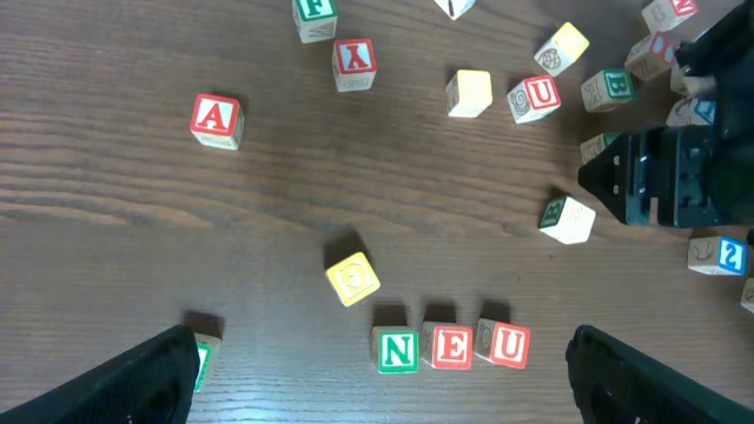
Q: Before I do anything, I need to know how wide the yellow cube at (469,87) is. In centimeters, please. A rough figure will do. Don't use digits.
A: four centimetres
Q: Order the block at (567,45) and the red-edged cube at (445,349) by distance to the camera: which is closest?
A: the red-edged cube
